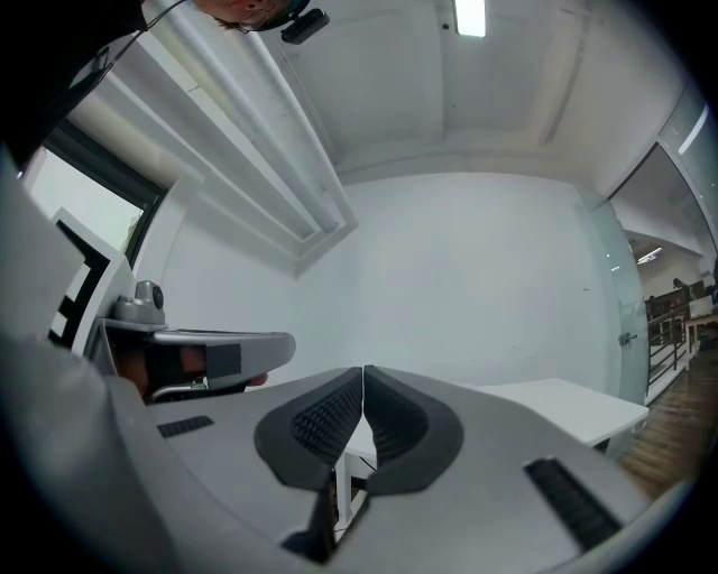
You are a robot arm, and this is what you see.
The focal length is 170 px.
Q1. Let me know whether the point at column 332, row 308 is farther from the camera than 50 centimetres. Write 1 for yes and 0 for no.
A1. 1

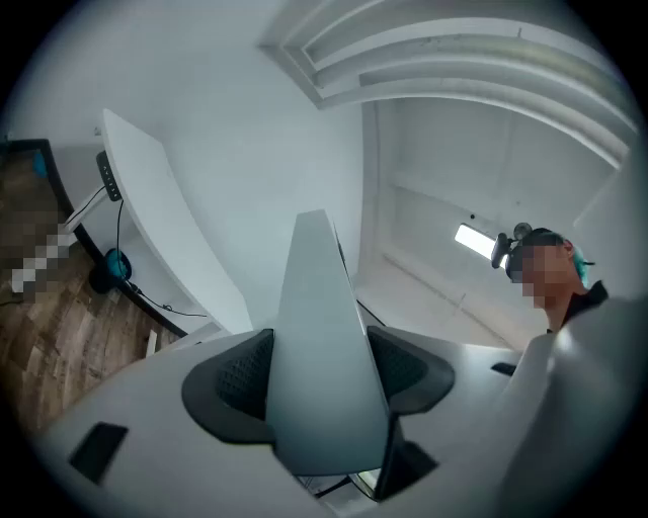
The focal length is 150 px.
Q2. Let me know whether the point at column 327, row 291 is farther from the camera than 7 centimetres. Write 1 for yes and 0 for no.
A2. 1

